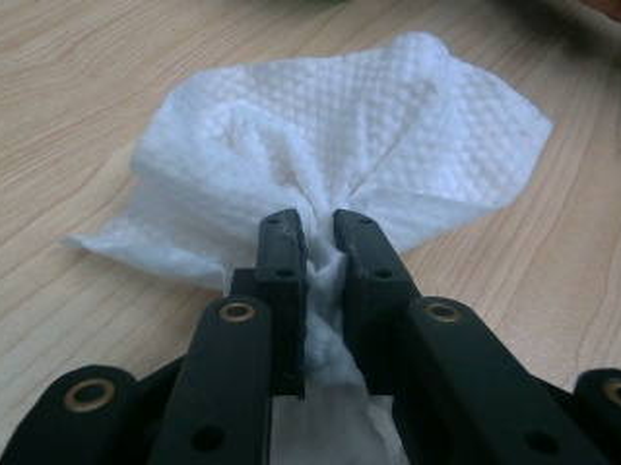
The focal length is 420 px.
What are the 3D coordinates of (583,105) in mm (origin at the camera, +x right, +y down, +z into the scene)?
(112, -53, 183)

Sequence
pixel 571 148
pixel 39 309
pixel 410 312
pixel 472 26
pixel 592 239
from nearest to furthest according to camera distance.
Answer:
pixel 410 312, pixel 39 309, pixel 592 239, pixel 571 148, pixel 472 26

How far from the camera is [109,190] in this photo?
117mm

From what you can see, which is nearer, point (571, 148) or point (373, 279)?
point (373, 279)

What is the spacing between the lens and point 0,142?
121 mm

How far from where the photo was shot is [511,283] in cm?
13.0

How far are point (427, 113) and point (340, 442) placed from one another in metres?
0.090

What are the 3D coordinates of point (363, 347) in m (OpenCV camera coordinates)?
(0.010, 0.022, 0.080)

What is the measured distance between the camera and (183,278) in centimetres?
9.5

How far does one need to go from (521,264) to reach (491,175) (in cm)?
3.0

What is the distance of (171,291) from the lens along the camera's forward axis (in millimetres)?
98

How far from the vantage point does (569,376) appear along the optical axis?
11.8 cm

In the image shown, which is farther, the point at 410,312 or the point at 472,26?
the point at 472,26

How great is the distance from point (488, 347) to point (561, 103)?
0.156 metres

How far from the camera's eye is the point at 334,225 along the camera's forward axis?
104 mm

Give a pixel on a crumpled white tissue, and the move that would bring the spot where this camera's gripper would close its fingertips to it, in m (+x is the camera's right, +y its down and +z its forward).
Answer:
(330, 146), offset (0.006, -0.033, 0.010)

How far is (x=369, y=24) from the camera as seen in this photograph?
18.6cm

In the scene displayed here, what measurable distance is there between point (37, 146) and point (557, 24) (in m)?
0.235
